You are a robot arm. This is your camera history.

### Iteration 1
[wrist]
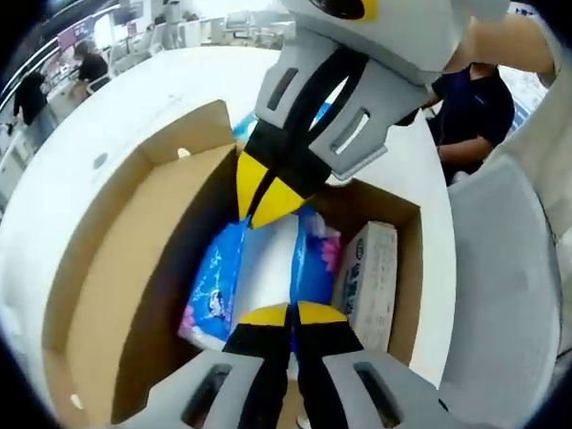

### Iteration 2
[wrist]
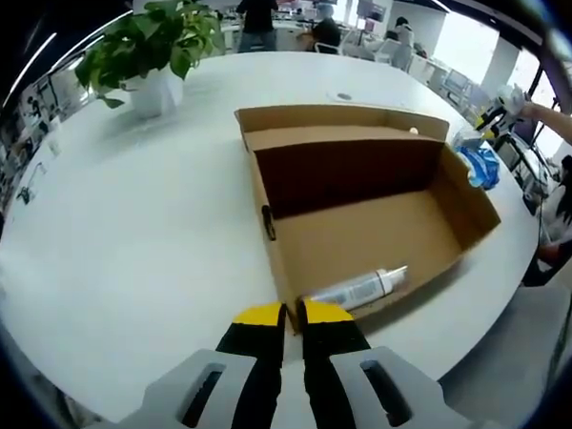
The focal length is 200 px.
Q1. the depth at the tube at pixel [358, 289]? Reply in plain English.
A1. Around 169 mm.

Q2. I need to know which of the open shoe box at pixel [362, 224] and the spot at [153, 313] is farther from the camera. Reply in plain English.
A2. The open shoe box at pixel [362, 224], it's more distant.

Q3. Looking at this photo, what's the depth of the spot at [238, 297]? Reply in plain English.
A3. About 189 mm.

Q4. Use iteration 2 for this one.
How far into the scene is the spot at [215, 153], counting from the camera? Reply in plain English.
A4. Roughly 301 mm from the viewpoint.

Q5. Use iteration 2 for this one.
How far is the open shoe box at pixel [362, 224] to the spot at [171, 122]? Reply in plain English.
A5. approx 427 mm

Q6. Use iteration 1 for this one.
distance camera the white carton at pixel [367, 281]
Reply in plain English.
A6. Approximately 125 mm.

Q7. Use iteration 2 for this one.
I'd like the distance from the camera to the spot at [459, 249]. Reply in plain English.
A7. Maybe 223 mm.

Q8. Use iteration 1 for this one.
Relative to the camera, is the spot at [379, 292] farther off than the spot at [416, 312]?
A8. yep

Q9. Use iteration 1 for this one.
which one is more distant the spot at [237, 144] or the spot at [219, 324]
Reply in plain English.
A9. The spot at [237, 144] sits farther back.

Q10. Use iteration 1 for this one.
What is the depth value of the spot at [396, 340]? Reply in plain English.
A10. Its depth is about 98 mm.

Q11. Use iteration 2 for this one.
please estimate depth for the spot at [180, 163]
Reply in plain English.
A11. The depth is 287 mm.

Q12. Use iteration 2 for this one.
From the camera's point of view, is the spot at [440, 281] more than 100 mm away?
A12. yep

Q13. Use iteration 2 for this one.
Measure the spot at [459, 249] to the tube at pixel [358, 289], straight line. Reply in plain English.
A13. Roughly 209 mm.

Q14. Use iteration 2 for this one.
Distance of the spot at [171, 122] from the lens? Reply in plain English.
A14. 358 mm, roughly.

